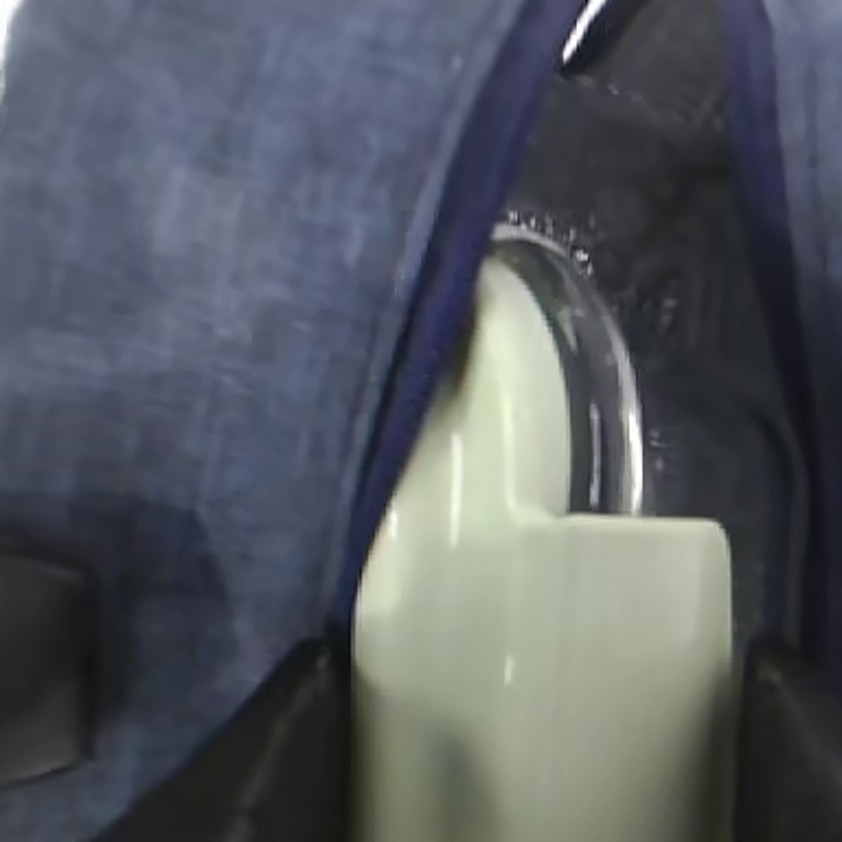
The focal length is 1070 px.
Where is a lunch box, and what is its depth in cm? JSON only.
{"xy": [542, 724], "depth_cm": 9.8}
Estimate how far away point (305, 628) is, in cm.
12.9
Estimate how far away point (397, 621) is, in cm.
10.7
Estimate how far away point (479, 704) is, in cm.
10.1
